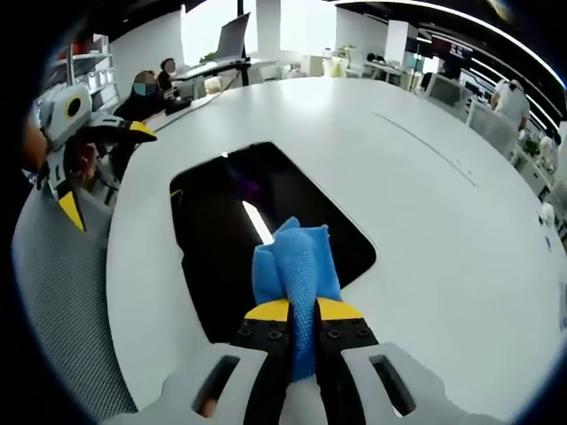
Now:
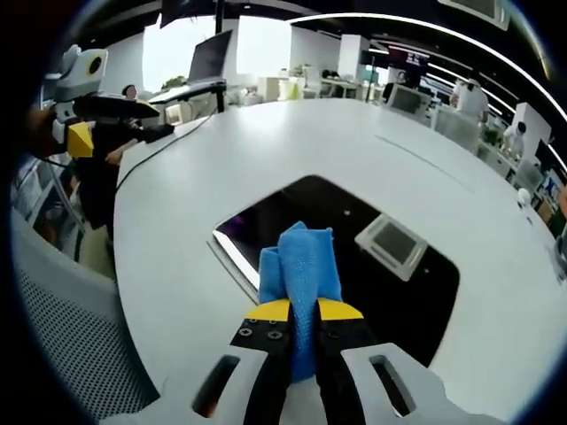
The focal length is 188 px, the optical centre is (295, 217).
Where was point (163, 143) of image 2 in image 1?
[177, 115]
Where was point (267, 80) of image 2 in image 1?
[310, 58]
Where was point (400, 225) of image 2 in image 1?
[324, 190]
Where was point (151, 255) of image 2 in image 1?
[137, 194]
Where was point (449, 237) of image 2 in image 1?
[397, 218]
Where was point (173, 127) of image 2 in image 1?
[190, 101]
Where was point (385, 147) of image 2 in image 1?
[376, 123]
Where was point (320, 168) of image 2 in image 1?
[281, 136]
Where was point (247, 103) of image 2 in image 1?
[290, 79]
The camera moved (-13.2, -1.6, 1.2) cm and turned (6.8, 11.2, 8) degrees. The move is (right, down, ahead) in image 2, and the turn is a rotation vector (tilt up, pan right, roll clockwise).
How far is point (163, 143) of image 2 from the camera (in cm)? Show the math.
Same point in image 1: (177, 115)
Lens distortion: too large to triangulate
Depth by eye: about 35.7 cm
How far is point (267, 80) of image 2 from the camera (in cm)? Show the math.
Same point in image 1: (310, 58)
Lens distortion: too large to triangulate
Depth by eye: about 350.1 cm
